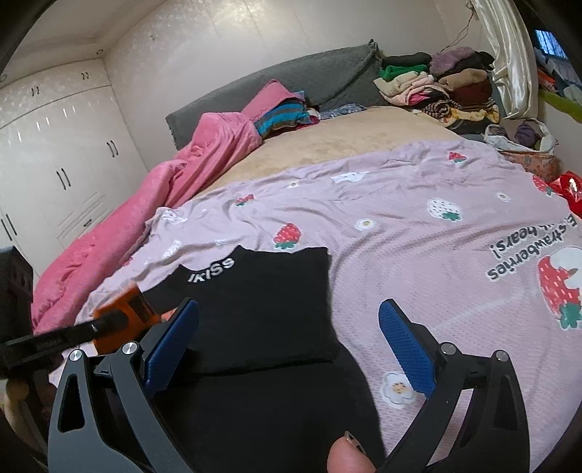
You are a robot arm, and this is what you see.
Prompt: I need to know which is nearer the camera, the pink blanket at (x=152, y=203) or the grey headboard at (x=291, y=76).
Response: the pink blanket

Prompt: depth of the point at (x=294, y=71)
Response: 153.0 cm

Prompt: How far does the camera sit from the point at (x=160, y=88)?
Response: 177.1 cm

Prompt: Tell me the distance between the camera and the point at (x=369, y=86).
Response: 146.2 cm

Prompt: How far off is the orange cuff at (x=123, y=309) from whoever took this picture?
Response: 16.8 cm

Prompt: How far off is the point at (x=166, y=201) from whoever took this picture?
Response: 85.2 cm

Prompt: closest to cam between the point at (x=366, y=379) and the point at (x=235, y=282)?
Response: the point at (x=366, y=379)

